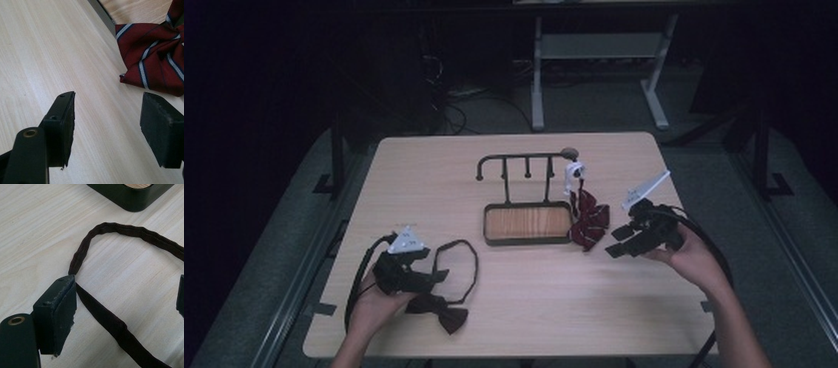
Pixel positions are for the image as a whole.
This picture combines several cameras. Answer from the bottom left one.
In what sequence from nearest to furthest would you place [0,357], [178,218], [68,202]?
[0,357], [178,218], [68,202]

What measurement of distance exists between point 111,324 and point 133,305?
0.026m

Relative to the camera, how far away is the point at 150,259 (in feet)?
0.525

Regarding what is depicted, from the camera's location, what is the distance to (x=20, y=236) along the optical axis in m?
0.188

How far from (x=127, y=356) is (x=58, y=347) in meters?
0.072

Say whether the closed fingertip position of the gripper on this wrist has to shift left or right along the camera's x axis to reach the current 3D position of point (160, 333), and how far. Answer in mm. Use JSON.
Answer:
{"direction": "right", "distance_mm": 32}

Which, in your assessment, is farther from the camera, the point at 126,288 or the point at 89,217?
the point at 89,217

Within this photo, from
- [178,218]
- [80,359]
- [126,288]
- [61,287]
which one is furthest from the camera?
[178,218]

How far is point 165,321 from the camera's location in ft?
0.437

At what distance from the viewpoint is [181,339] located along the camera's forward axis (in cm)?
12.6

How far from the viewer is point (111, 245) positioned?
17.1 cm

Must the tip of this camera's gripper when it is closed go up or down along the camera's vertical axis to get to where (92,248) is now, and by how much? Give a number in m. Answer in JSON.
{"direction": "up", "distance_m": 0.036}

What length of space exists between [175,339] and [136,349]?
33mm

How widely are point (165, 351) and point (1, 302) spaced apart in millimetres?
144

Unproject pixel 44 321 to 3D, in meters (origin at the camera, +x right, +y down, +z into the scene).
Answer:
(-0.019, 0.019, 0.071)

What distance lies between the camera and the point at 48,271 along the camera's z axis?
0.542ft

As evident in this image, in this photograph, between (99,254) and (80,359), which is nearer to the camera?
(80,359)

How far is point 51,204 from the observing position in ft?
0.672

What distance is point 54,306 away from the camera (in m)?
0.071

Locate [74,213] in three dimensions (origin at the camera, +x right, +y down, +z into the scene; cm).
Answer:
(-2.0, -7.2, 19.5)

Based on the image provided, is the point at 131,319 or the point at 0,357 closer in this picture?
the point at 0,357

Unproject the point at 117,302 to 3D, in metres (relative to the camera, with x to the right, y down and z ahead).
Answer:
(0.023, 0.023, 0.145)

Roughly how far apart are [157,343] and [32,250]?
5.79 inches

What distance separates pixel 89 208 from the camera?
0.646 ft

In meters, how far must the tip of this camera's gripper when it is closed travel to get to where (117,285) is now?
0.040

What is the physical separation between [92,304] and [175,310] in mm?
72

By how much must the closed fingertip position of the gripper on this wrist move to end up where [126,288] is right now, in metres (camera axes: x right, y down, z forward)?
(0.007, 0.004, 0.038)
